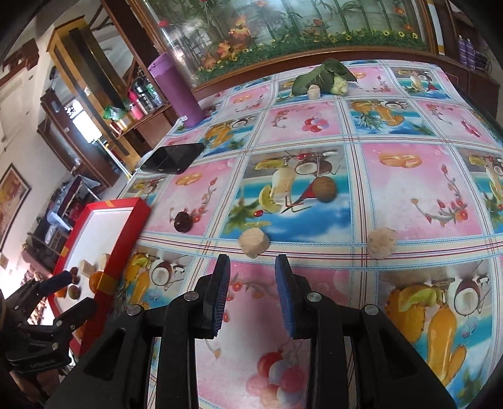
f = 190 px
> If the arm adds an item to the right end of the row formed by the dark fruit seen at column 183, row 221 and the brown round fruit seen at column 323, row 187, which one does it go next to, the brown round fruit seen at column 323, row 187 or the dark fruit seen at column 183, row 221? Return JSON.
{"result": "the brown round fruit"}
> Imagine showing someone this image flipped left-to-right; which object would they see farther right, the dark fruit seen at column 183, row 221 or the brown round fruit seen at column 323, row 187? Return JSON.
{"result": "the dark fruit"}
